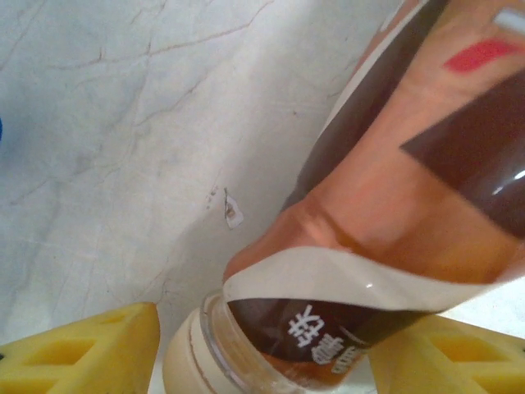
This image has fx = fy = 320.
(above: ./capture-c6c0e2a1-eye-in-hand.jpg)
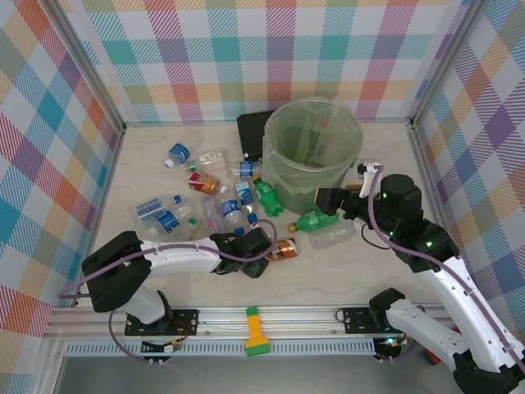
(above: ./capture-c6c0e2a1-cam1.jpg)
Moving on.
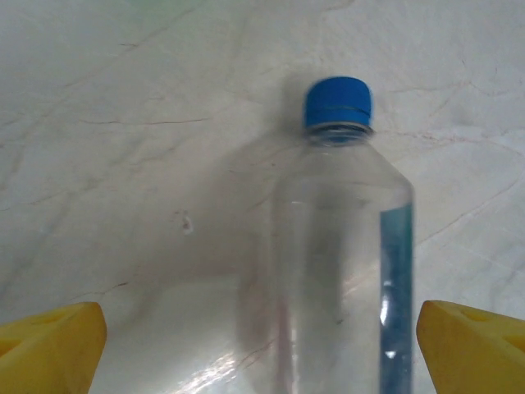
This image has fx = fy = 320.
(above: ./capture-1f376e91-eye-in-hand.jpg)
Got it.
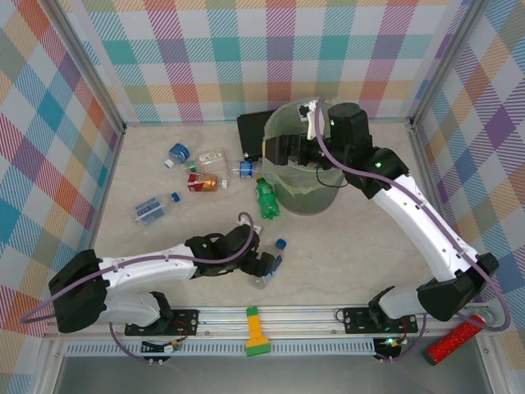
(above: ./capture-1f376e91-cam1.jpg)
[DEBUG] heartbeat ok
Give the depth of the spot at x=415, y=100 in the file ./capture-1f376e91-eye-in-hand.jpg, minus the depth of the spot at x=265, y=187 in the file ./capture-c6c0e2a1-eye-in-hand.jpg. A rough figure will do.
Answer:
4 in
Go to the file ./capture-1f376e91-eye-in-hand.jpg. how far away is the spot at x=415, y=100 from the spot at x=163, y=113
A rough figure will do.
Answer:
roughly 6 in
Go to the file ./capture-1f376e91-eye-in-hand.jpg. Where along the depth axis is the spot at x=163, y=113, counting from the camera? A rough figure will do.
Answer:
roughly 6 in
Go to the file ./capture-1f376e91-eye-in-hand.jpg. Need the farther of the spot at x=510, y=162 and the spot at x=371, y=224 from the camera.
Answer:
the spot at x=510, y=162
